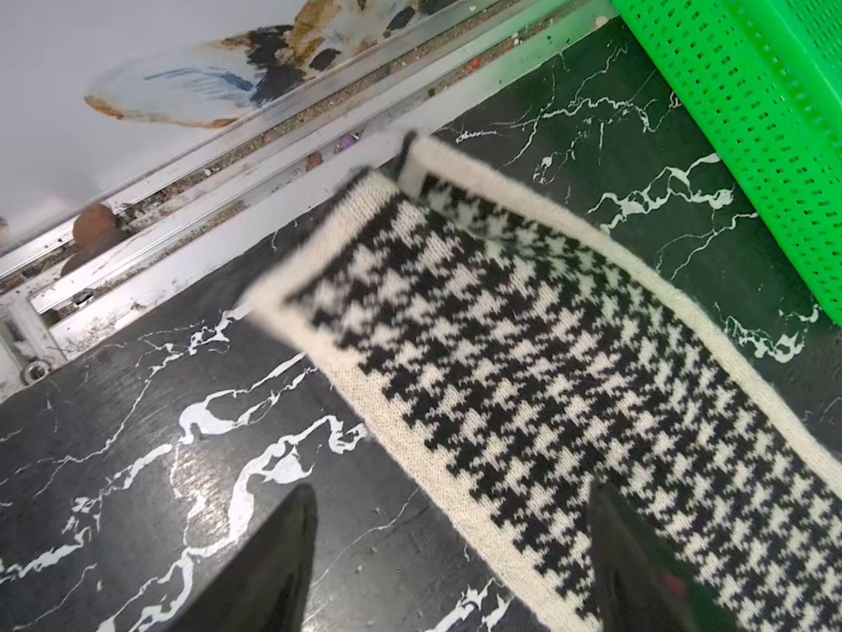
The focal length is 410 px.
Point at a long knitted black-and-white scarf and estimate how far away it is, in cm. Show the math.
Pixel: (528, 367)
Endpoints: (497, 572), (734, 345)
Span in pixels = √((734 − 497)² + (572 − 345)²) = 328 px
Actual span ≈ 19.1 cm
Distance = focal length × actual span ÷ span in pixels = 410 × 19.1 ÷ 328 = 23.9 cm
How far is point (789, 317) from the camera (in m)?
0.29
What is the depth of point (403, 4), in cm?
27.2
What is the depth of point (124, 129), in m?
0.21
